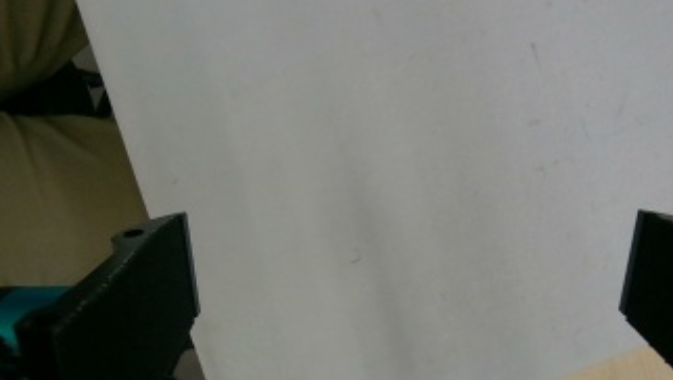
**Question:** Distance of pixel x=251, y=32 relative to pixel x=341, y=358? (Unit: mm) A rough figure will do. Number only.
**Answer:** 192

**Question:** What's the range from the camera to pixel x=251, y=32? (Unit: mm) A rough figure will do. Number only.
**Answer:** 261

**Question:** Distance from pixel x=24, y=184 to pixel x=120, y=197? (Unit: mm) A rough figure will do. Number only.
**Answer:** 74

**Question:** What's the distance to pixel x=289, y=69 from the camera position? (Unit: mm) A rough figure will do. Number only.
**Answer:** 260

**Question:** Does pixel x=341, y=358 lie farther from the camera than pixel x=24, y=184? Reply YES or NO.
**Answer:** NO

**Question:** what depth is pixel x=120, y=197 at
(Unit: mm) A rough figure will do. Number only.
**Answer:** 380

